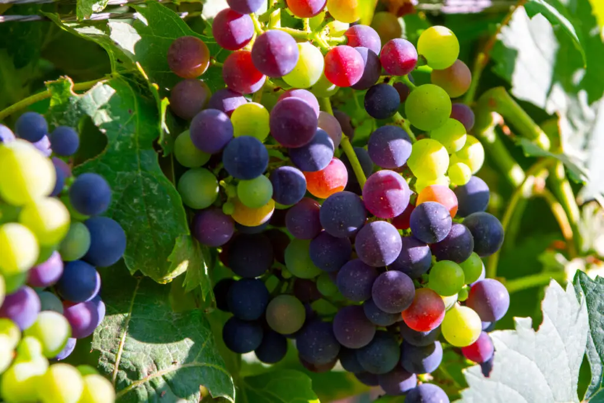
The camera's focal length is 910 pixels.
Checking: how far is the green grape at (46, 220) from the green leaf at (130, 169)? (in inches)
2.6 in

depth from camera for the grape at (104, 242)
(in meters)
0.255 m

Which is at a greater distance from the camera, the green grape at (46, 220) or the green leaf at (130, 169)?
the green leaf

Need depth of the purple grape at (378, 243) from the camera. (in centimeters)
28.5 cm

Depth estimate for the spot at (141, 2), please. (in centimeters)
31.4 cm

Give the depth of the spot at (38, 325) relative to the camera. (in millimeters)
238 mm

